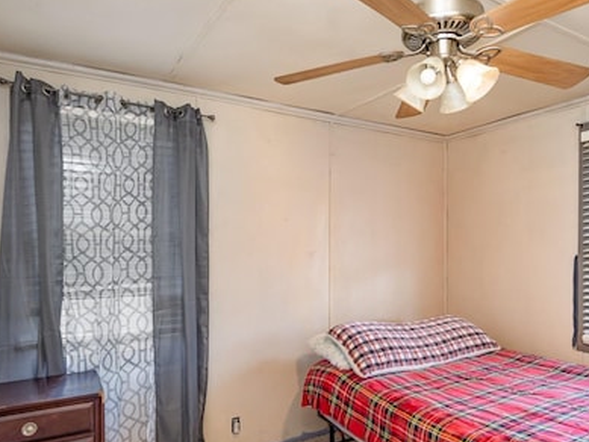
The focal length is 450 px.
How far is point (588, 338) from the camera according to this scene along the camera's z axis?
2.75m

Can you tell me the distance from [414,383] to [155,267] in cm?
166

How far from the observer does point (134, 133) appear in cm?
273

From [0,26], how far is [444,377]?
113 inches

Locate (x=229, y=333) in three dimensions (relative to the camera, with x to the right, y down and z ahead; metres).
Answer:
(-0.42, 0.76, 2.95)

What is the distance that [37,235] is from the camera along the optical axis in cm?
243

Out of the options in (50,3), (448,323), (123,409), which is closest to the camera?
(50,3)

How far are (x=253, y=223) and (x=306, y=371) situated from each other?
1160 millimetres

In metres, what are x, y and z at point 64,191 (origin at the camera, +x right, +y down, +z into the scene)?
(-1.23, -0.15, 2.53)

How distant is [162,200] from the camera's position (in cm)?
275

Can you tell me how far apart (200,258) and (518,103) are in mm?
2389

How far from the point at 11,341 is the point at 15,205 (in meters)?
0.70

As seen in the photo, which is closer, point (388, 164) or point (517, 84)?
point (517, 84)

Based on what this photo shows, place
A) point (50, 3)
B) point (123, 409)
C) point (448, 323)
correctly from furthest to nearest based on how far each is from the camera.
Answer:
point (448, 323) → point (123, 409) → point (50, 3)

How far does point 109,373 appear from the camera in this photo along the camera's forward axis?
2.55m

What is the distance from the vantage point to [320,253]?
332cm

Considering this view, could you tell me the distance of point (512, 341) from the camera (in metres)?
3.24

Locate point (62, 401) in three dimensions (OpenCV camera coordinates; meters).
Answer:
(-1.07, 0.85, 2.09)

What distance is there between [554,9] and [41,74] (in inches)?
97.6

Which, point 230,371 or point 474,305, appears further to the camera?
point 474,305

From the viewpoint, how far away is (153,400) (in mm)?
2642

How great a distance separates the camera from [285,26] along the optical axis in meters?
2.11

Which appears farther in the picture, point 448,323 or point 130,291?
point 448,323
